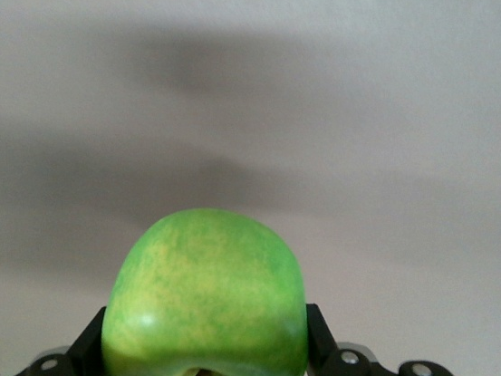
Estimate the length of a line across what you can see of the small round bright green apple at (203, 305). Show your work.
Real span ≈ 6.8 cm
Opposite edges: (108, 305), (304, 305)
Span in pixels = 304 − 108 = 196 px
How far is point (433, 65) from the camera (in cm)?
23.0
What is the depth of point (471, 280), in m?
0.306
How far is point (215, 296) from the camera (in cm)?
10.6
